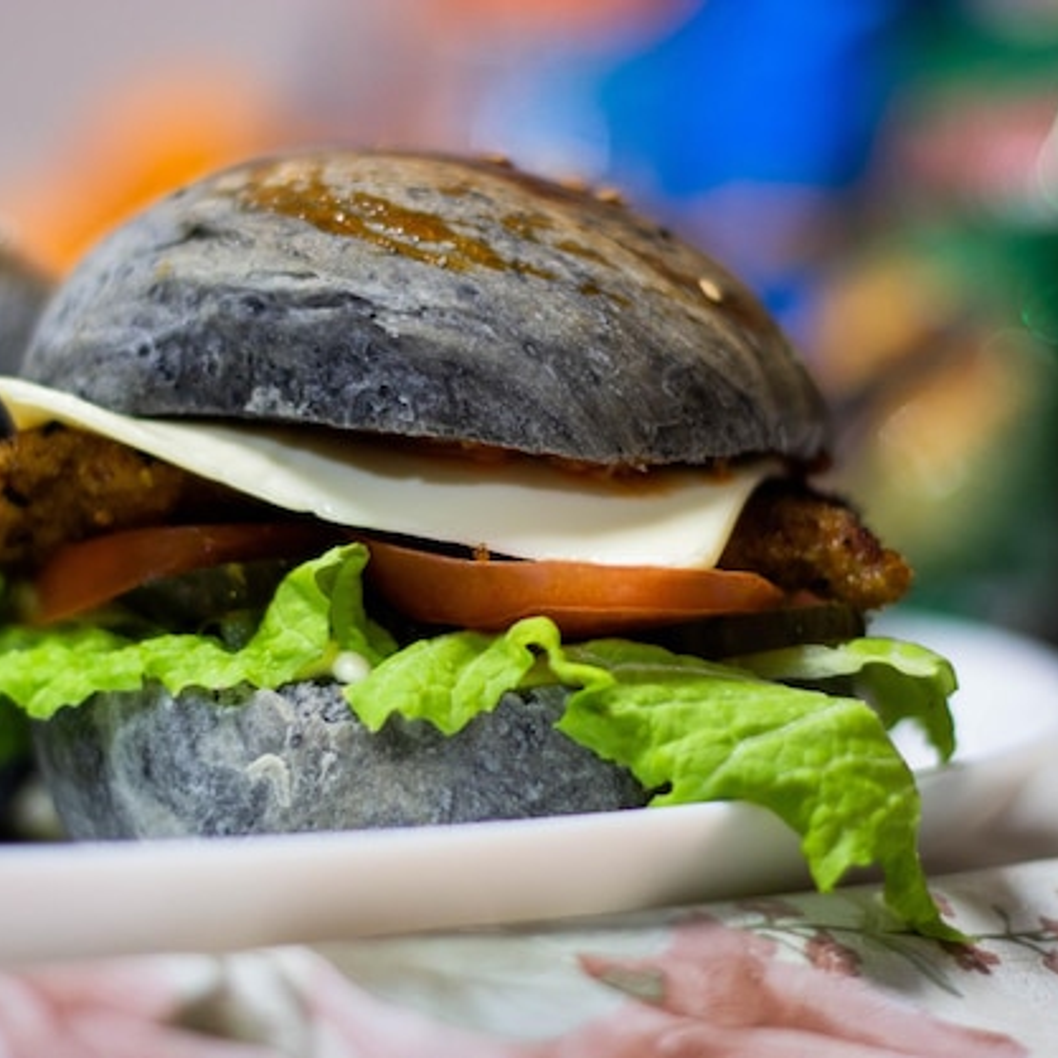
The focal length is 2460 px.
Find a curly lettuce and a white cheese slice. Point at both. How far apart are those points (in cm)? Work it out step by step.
Curly lettuce: at (600, 711), depth ≈ 29.2 cm
White cheese slice: at (435, 485), depth ≈ 30.7 cm
Gap across the image ≈ 3.4 cm
Depth gap = 30.7 - 29.2 = 1.5 cm
Straight-line distance = sqrt(gap across the image^2 + depth gap^2) = sqrt(3.4^2 + 1.5^2) = 3.7 cm
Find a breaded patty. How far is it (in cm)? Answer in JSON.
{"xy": [148, 488], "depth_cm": 31.3}
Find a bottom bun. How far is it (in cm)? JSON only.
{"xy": [305, 764], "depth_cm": 29.6}
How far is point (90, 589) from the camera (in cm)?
32.1
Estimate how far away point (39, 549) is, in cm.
32.8
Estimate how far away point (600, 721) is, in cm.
29.2
